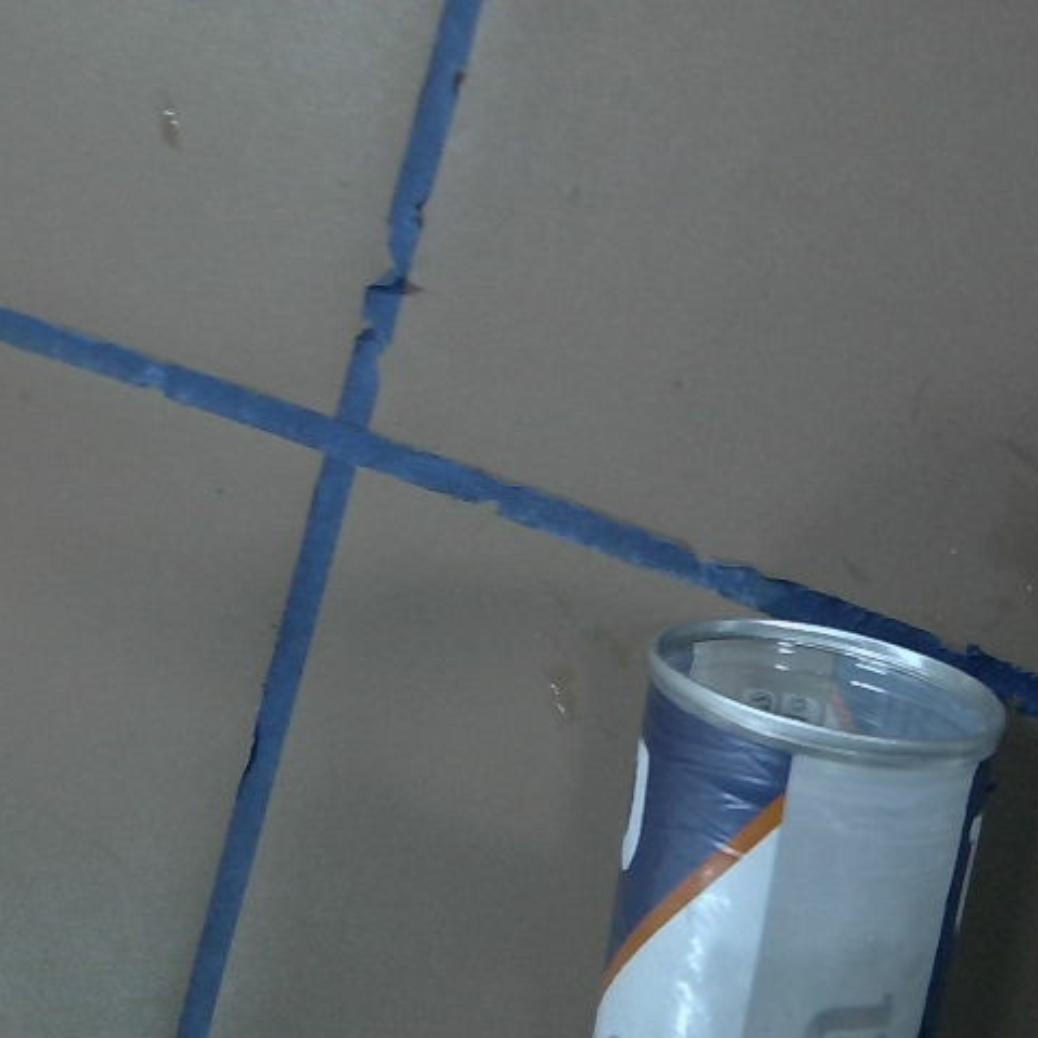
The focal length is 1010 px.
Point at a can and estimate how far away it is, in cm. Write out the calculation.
Position in the image: (807, 866)
Edge pixels: (630, 819), (967, 871)
Apparent size = √((967 - 630)² + (871 - 819)²) = 341 px
Physical size ≈ 6.9 cm
Distance from the camera = focal length · physical size / apparent size = 1010 · 6.9 / 341 = 20.4 cm
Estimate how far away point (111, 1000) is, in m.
0.312
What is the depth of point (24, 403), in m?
0.293
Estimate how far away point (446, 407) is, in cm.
26.6
